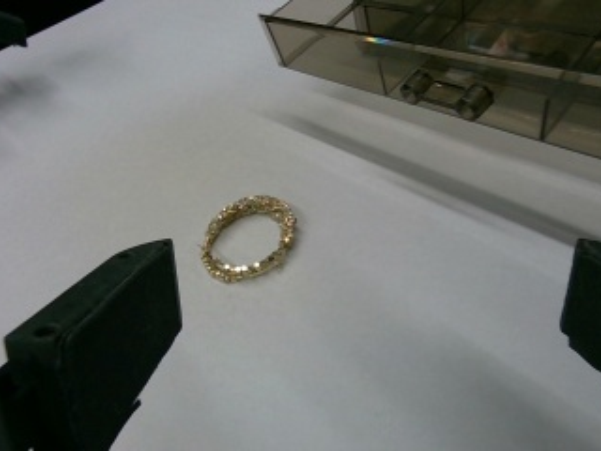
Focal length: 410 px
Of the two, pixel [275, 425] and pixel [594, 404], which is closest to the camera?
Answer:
pixel [594, 404]
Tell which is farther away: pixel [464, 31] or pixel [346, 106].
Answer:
pixel [346, 106]
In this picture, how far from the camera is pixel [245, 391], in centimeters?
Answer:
14.4
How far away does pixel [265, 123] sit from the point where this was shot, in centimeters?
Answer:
25.7
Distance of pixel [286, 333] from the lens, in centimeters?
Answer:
15.5
